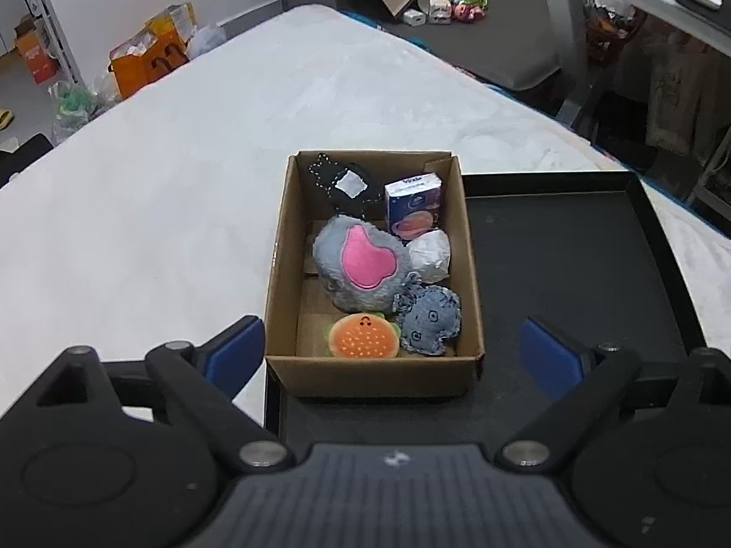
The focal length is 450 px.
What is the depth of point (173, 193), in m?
0.519
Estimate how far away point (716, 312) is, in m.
0.386
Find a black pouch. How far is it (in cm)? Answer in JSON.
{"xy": [340, 186], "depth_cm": 38.2}
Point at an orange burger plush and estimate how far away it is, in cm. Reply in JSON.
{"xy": [363, 335], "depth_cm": 35.1}
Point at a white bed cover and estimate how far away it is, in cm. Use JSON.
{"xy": [189, 150], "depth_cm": 56.8}
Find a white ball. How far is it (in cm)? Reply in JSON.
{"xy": [429, 257], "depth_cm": 39.5}
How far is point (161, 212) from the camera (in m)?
0.499
